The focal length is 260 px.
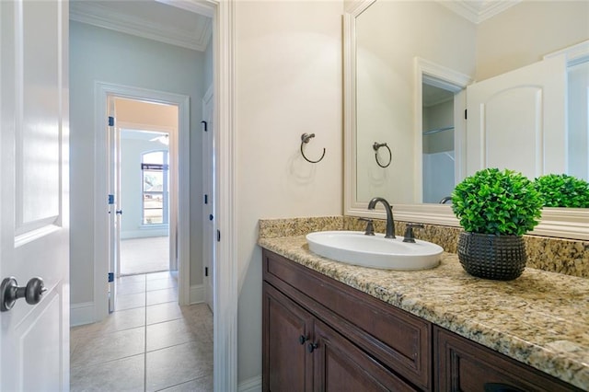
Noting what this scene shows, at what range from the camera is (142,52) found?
8.19 ft

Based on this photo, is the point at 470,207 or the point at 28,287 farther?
the point at 470,207

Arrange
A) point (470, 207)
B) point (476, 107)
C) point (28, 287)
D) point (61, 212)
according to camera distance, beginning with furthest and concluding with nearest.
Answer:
point (476, 107) > point (61, 212) > point (470, 207) > point (28, 287)

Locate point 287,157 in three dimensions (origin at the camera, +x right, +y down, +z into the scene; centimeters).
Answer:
(-4, -21, 146)

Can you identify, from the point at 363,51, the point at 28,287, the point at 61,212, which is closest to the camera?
the point at 28,287

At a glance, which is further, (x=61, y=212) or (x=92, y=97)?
(x=92, y=97)

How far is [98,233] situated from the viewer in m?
2.32

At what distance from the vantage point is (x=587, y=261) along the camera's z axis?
75 cm

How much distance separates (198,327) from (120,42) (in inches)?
104

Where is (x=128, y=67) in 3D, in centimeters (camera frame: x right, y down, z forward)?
(-153, -118, 243)

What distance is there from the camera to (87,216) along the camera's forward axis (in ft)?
7.49

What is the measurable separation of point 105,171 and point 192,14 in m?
1.59

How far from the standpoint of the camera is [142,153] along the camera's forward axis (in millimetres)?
6949

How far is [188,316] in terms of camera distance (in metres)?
2.44

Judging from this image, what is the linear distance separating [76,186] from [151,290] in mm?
1448

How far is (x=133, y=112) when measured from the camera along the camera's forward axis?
12.2ft

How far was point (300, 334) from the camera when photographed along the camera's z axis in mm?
1040

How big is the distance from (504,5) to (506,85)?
31cm

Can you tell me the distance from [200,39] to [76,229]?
2.10 m

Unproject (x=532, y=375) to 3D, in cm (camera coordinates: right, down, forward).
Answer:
(38, 29, 42)

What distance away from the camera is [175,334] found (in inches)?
83.0

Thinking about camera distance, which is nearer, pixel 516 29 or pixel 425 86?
pixel 516 29

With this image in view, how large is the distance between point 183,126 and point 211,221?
1.01m
